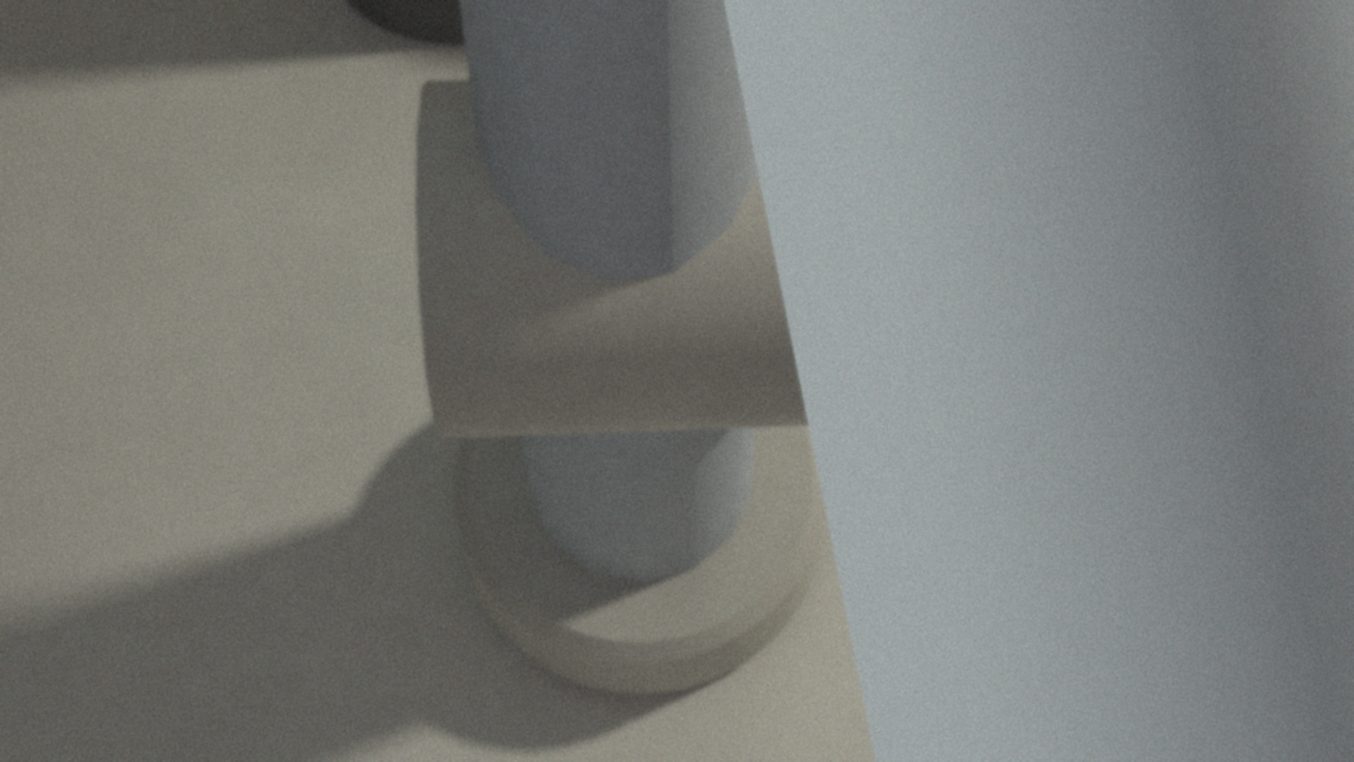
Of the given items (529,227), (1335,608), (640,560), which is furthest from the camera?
(640,560)

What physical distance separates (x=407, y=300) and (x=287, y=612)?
9.5 cm

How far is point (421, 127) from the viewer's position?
430 millimetres

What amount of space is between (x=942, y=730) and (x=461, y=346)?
0.889 ft

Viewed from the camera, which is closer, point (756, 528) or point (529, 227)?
point (529, 227)

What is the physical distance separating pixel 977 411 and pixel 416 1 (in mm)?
507

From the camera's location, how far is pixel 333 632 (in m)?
0.59

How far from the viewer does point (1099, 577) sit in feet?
0.51

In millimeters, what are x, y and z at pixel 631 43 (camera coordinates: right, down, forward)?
(-8, -56, 376)

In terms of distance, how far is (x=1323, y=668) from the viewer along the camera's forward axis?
15.3cm

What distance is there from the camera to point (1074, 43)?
151 millimetres

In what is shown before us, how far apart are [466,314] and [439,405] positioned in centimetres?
2.3

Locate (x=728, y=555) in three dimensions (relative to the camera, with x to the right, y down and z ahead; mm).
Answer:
(13, 43, 563)

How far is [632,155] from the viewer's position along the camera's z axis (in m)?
0.40

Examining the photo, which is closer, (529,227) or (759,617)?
(529,227)

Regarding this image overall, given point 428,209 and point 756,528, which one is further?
point 756,528

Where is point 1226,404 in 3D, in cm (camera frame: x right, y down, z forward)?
(3.7, 0.2, 15.2)

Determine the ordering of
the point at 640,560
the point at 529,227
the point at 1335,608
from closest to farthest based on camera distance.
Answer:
the point at 1335,608
the point at 529,227
the point at 640,560

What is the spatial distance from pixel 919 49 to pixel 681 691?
1.452ft

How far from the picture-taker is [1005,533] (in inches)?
6.21

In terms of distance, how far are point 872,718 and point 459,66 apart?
0.51 metres

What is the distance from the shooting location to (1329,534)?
0.501ft

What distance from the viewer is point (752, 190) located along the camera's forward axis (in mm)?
423
